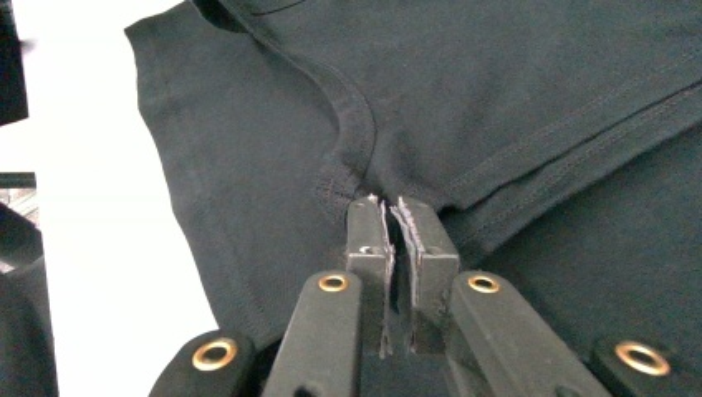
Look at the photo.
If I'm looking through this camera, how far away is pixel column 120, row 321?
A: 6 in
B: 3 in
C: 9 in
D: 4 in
A: 6 in
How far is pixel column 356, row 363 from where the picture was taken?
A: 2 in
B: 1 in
A: 2 in
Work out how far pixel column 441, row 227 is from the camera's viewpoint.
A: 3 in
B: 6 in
A: 3 in
